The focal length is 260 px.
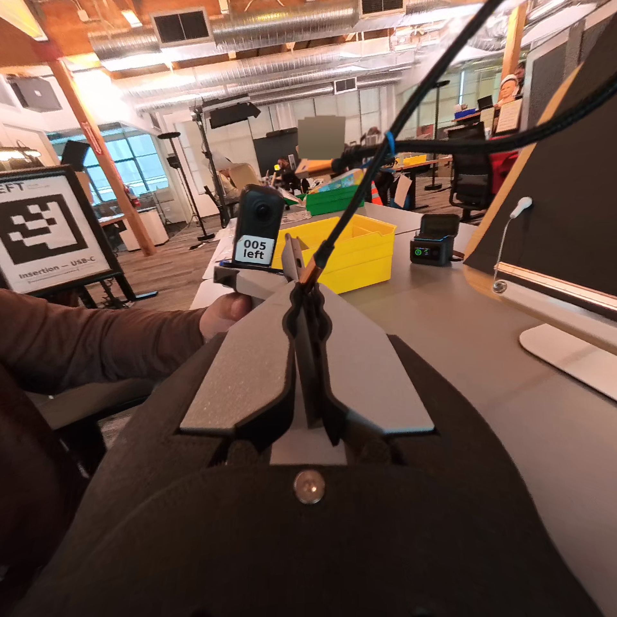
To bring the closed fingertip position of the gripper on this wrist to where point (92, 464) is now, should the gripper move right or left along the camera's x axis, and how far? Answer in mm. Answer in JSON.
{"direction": "left", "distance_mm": 384}

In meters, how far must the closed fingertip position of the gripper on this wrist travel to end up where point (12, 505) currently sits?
0.369

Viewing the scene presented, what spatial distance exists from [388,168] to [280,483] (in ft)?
15.404

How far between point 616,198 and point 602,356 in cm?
16.1

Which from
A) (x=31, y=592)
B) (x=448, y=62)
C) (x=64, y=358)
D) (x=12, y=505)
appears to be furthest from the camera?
(x=64, y=358)

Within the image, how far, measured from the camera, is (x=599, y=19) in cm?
48.0

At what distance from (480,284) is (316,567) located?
1.020 ft

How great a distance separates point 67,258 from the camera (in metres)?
0.664

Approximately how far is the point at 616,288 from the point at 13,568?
0.546m

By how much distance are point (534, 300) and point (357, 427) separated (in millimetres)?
233

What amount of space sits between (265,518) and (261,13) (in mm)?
5121

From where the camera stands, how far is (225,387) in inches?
2.92

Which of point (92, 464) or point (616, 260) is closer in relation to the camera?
point (616, 260)

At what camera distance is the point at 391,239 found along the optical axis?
456 millimetres

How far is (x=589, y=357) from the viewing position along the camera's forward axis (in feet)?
0.866

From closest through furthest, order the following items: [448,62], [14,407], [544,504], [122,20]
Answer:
[448,62] → [544,504] → [14,407] → [122,20]

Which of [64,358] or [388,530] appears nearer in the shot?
[388,530]

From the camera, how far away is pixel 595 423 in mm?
212

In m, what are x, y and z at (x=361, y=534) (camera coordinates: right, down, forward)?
(0.009, 0.038, 0.044)

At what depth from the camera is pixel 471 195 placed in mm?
2356

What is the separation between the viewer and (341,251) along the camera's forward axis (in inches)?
17.42

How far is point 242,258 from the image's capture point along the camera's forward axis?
288 mm

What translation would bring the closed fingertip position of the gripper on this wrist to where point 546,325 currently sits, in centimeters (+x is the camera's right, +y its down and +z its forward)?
(29.1, 3.5, 16.3)

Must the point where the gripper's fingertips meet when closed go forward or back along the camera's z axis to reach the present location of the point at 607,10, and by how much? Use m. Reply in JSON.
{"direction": "forward", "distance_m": 0.313}

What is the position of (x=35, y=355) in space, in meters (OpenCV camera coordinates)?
(-0.352, 0.061, 0.333)

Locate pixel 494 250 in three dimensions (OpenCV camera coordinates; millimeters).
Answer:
(196, -61, 272)

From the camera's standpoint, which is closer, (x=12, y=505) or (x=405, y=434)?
(x=405, y=434)
